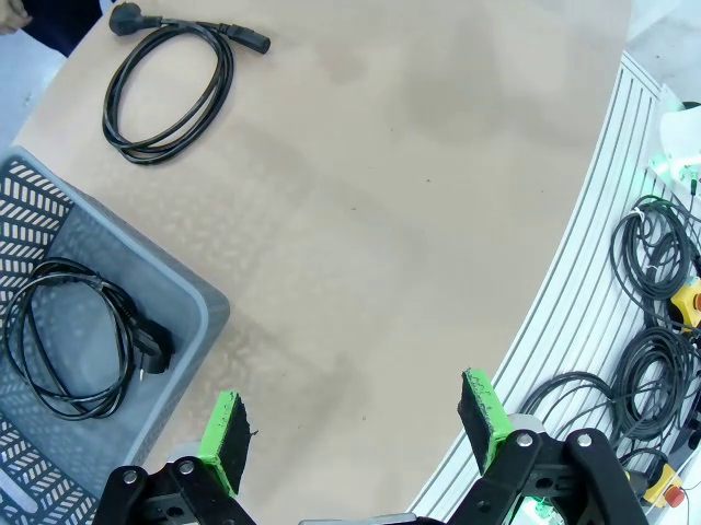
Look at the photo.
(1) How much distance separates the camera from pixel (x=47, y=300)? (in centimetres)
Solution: It's 32.4 centimetres away.
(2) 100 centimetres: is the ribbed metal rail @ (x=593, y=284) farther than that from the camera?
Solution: No.
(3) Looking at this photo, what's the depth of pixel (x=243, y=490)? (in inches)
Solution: Pixel (x=243, y=490) sits about 13.6 inches away.
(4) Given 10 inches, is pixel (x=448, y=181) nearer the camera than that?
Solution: No.
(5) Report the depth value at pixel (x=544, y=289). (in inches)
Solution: Somewhere near 21.2 inches.
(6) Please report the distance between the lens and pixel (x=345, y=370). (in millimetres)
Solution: I'd estimate 360 millimetres.
